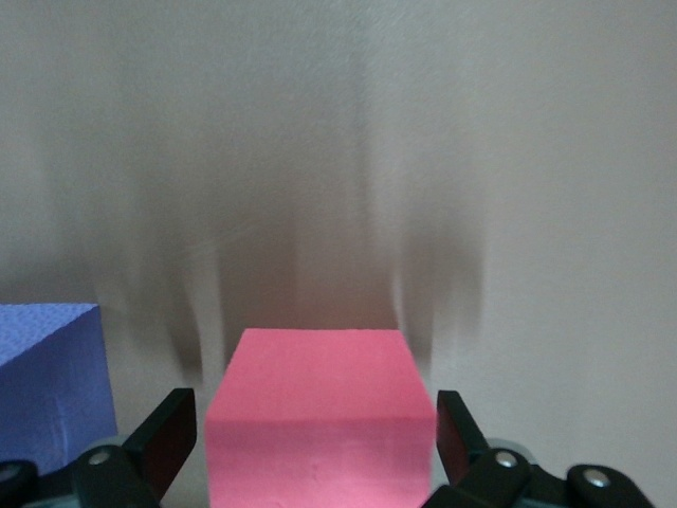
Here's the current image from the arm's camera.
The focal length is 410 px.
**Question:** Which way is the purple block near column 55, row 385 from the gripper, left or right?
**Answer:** Left.

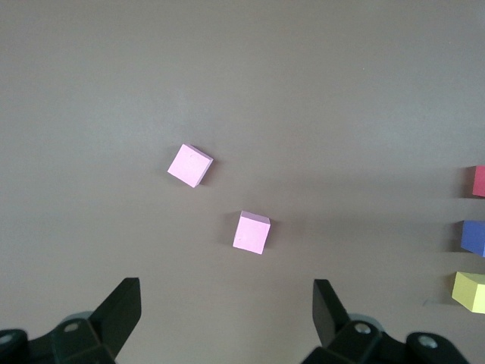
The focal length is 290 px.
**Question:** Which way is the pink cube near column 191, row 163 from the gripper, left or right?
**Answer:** Left.

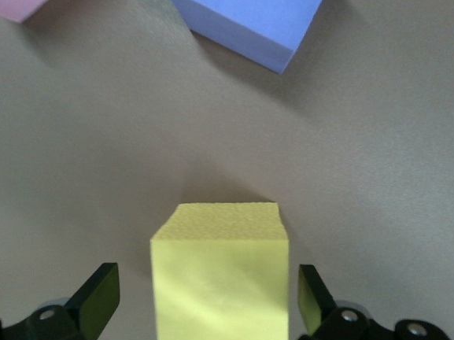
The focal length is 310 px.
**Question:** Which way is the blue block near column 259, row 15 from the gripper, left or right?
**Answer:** Right.

